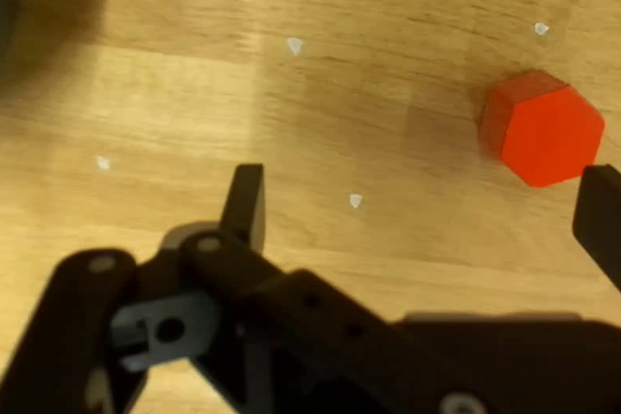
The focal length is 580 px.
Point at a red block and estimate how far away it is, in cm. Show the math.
Location: (543, 125)
Opposite edges: (508, 166), (573, 89)
Size in pixels = sqrt((573 - 508)**2 + (166 - 89)**2) = 101 px
Physical size ~ 3.4 cm
Distance from the camera = focal length * physical size / size in pixels = 580 * 3.4 / 101 = 19.5 cm
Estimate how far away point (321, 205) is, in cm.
24.4
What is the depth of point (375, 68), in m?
0.227
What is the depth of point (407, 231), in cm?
24.8
